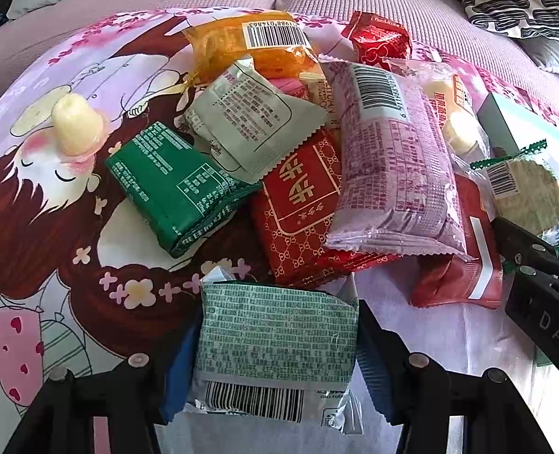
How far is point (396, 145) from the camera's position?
0.098m

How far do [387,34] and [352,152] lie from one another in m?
0.169

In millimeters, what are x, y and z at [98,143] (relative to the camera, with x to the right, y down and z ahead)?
(-128, -60, 167)

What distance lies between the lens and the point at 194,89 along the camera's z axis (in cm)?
19.1

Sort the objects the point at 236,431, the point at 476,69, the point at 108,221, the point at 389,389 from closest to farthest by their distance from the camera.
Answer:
the point at 389,389 < the point at 236,431 < the point at 108,221 < the point at 476,69

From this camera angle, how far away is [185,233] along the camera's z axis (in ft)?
0.401

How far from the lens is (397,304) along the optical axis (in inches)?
5.16

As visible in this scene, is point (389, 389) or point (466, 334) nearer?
point (389, 389)

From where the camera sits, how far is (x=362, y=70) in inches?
4.54

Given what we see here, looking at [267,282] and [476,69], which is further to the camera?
[476,69]

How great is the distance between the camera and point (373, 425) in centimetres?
10.3

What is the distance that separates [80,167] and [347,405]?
211 mm

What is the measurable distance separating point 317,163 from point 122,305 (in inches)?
4.67

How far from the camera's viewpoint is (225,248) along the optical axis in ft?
0.459

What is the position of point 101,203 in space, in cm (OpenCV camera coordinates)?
(-10.8, -1.5, 14.9)

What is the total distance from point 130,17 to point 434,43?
1.406 feet

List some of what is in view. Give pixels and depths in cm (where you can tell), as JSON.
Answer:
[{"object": "pale green packet", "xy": [276, 345], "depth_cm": 9.3}, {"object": "orange packet", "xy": [249, 43], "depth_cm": 16.8}, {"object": "jelly cup", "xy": [77, 125], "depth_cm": 14.3}, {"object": "pink packet", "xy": [393, 164], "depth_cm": 9.5}, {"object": "cartoon-print blanket", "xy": [21, 238]}]

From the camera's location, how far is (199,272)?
5.26 inches
